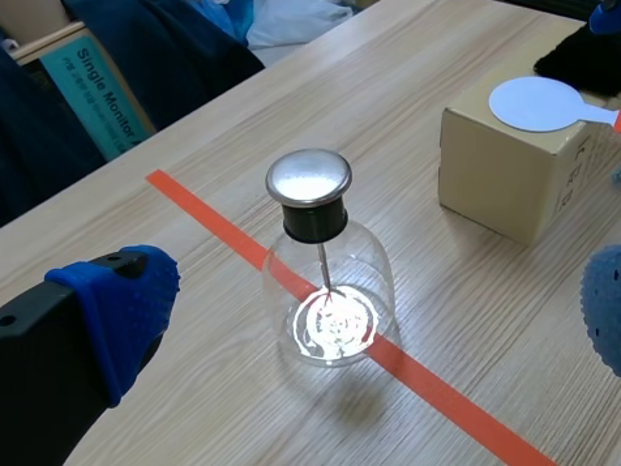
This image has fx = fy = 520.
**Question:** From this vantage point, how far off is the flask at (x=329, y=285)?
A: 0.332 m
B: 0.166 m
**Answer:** A: 0.332 m

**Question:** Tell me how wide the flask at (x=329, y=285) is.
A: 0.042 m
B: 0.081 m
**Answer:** B: 0.081 m

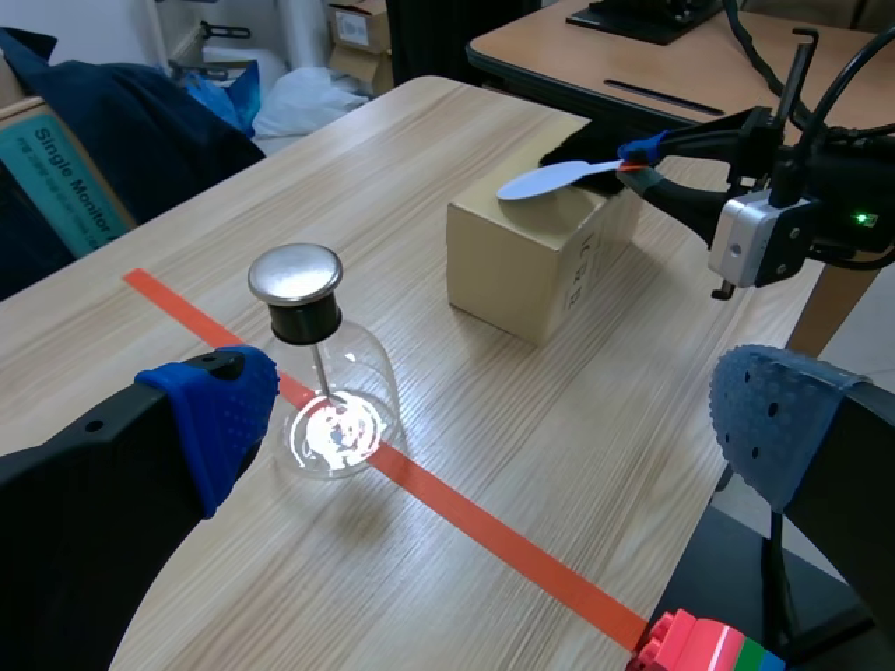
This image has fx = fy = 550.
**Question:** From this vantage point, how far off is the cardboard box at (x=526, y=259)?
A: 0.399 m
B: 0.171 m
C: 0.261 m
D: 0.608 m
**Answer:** A: 0.399 m

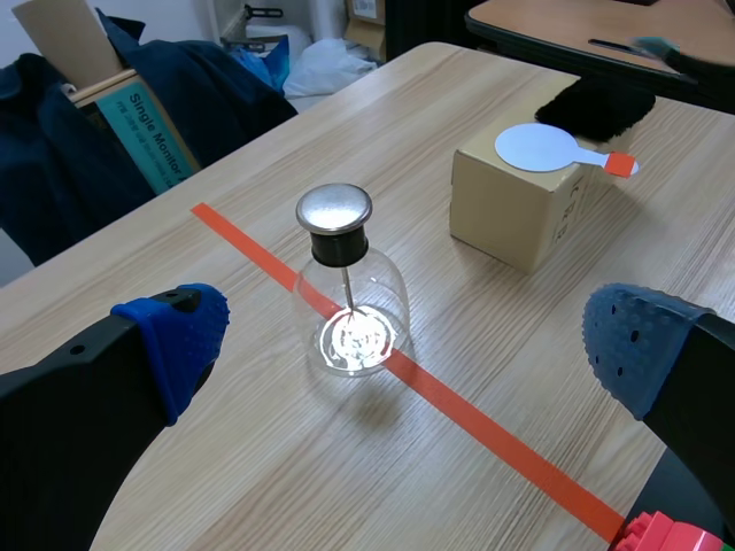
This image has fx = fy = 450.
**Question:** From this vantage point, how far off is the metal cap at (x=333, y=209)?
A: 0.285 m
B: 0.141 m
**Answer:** A: 0.285 m

